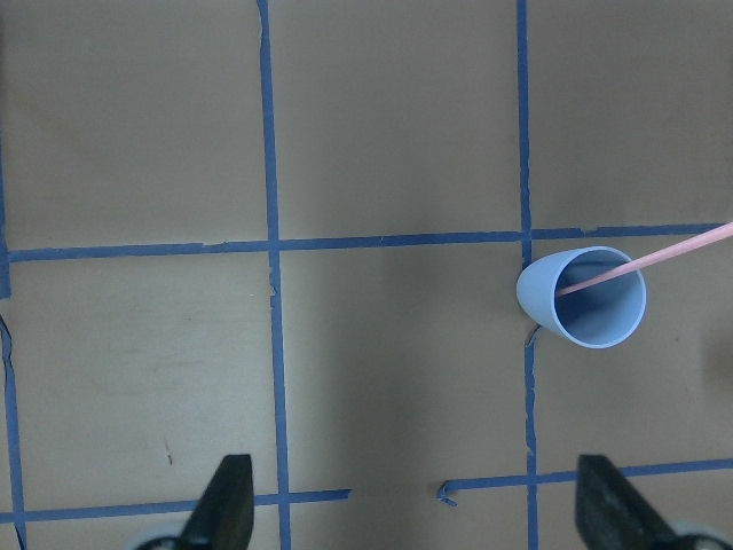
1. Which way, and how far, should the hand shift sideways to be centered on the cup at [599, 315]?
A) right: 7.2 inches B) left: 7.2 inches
A) right: 7.2 inches
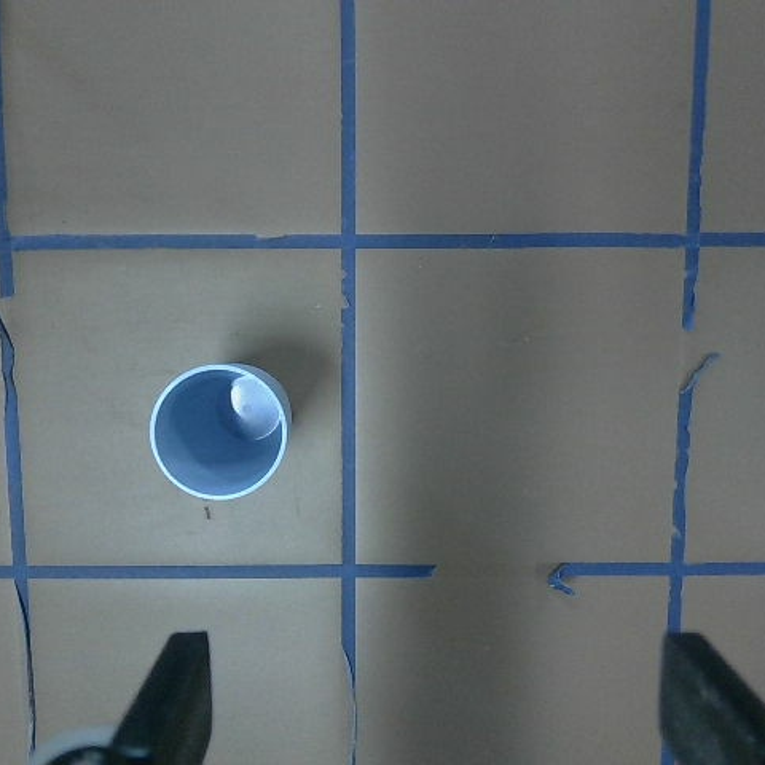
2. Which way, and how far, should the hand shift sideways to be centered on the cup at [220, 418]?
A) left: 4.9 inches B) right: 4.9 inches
A) left: 4.9 inches
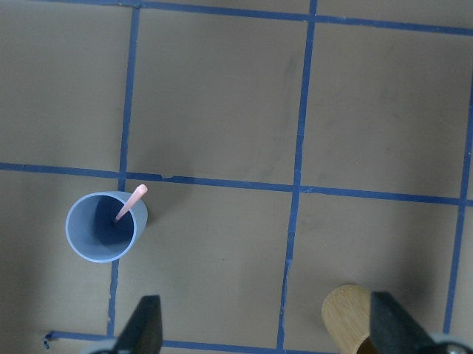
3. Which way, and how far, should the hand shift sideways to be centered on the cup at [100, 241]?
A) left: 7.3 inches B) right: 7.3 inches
A) left: 7.3 inches
